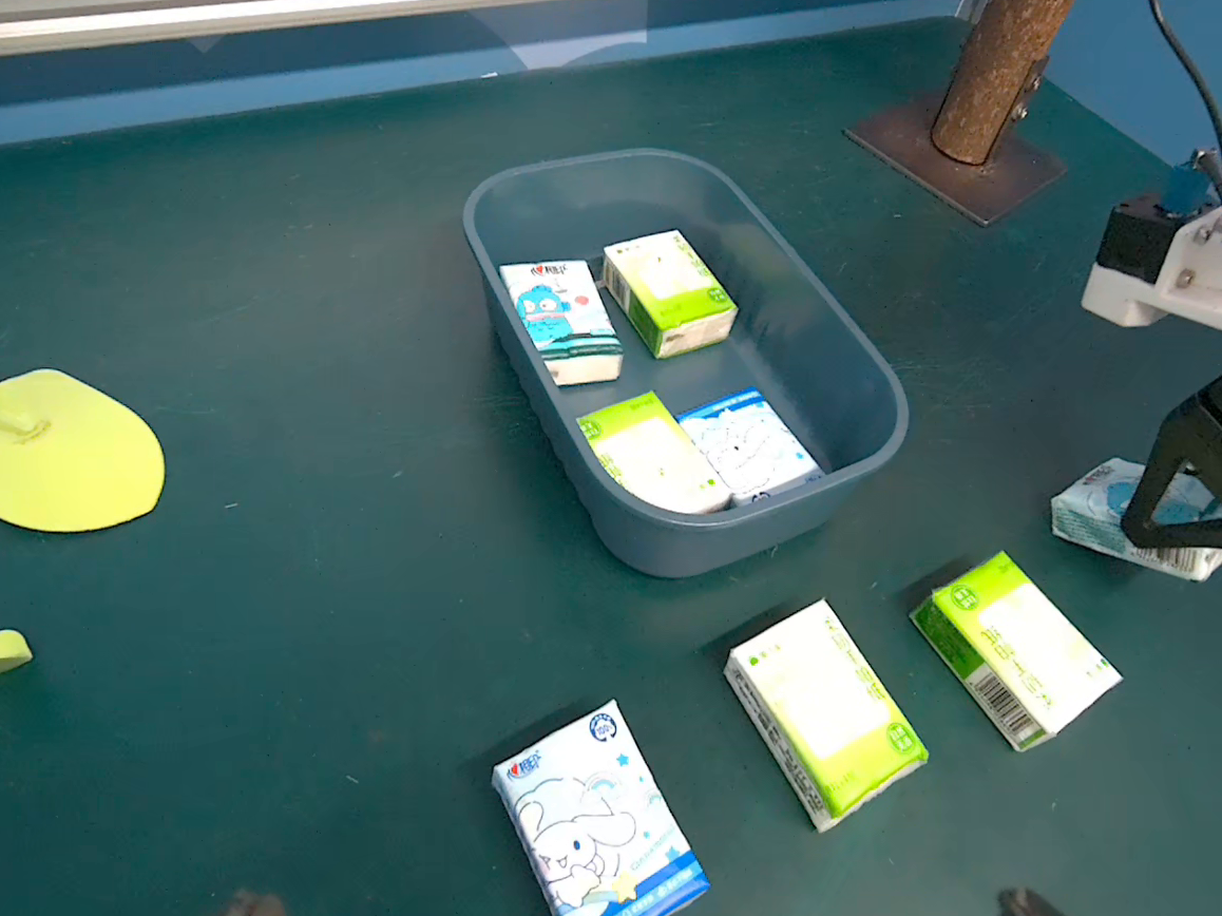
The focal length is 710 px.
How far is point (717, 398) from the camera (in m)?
0.395
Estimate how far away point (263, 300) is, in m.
0.392
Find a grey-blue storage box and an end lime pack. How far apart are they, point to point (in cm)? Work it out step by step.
Grey-blue storage box: at (559, 208), depth ~ 41.3 cm
End lime pack: at (1009, 644), depth ~ 31.0 cm
Difference in the image plane ~ 30.1 cm
Depth difference = 41.3 - 31.0 = 10.3 cm
Straight-line distance = sqrt(difference in the image plane**2 + depth difference**2) = sqrt(30.1**2 + 10.3**2) = 31.8 cm
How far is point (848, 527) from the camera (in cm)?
36.3
